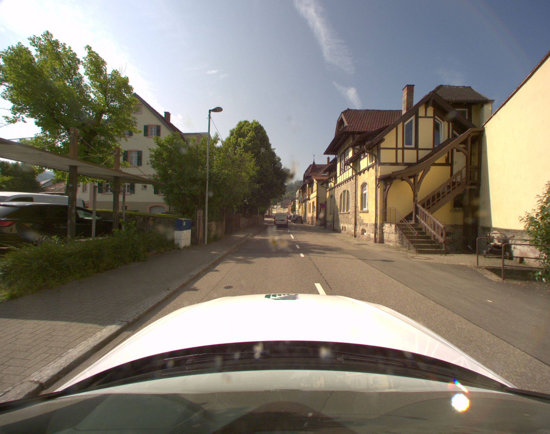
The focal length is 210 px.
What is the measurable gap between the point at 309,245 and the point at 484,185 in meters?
9.15

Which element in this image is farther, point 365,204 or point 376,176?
point 365,204

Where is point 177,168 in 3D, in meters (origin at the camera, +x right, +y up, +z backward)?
(-4.45, 2.05, -9.07)

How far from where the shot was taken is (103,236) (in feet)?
19.1

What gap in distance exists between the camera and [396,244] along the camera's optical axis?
34.2ft

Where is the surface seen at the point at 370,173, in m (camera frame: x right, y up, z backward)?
(5.84, 2.66, -13.06)

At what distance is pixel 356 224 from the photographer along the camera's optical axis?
50.1 ft

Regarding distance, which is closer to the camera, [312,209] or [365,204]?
[365,204]

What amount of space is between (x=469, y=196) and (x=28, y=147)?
1773 cm

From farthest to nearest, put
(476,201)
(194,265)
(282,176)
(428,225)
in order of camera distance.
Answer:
(282,176) > (476,201) > (428,225) > (194,265)

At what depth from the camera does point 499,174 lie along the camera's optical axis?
878cm

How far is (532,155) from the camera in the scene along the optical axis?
6.63m

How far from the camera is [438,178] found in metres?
11.8

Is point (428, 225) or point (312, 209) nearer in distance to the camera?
point (428, 225)

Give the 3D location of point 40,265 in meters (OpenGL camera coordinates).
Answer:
(-4.47, -0.93, -3.86)

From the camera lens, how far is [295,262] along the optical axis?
6596mm

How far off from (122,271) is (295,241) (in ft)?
27.6

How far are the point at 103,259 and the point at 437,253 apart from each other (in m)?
11.5

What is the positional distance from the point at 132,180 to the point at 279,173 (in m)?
20.0

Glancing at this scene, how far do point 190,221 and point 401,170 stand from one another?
10.5 metres

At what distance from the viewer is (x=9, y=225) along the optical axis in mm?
5377

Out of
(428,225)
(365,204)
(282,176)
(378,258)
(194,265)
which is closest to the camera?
(194,265)

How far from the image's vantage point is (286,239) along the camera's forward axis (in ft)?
42.3
